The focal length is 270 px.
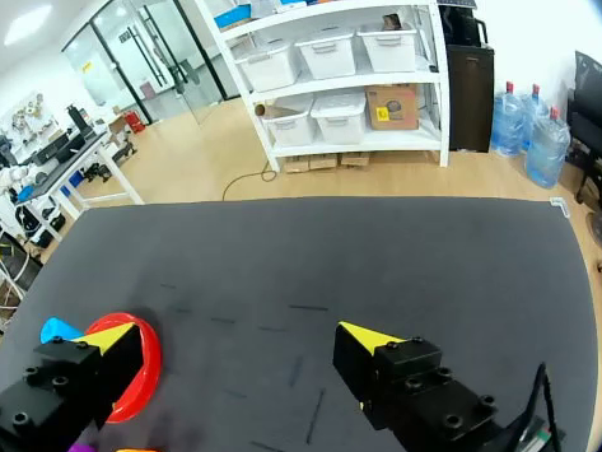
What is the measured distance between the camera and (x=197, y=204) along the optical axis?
493mm

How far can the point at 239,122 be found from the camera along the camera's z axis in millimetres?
2584

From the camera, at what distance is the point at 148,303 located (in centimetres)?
35.2

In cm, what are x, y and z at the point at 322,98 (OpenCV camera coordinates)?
(15.9, -76.8, 151.0)

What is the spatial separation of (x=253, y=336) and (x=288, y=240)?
0.14 meters

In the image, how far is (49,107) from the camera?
2.70 meters

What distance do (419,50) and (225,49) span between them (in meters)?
1.10

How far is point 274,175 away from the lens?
1.75 m

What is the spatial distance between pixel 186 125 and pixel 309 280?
3414mm

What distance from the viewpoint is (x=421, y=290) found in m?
0.28

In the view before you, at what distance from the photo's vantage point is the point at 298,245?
0.37 meters

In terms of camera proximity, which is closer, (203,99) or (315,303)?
(315,303)

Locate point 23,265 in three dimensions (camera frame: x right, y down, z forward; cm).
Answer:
(-203.3, 29.0, 118.1)

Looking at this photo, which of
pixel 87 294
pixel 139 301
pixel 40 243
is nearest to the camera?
pixel 139 301

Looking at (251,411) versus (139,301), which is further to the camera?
(139,301)

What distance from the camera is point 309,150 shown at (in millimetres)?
1524

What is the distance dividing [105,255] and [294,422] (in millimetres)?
508

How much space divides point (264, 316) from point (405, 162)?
1483mm

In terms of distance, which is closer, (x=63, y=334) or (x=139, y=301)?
(x=63, y=334)

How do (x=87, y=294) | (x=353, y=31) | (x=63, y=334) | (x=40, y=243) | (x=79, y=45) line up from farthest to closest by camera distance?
(x=79, y=45), (x=40, y=243), (x=353, y=31), (x=87, y=294), (x=63, y=334)

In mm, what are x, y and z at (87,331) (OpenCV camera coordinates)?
(-356, 185, 326)

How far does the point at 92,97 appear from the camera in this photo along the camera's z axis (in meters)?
3.47

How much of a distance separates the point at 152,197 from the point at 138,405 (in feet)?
7.03
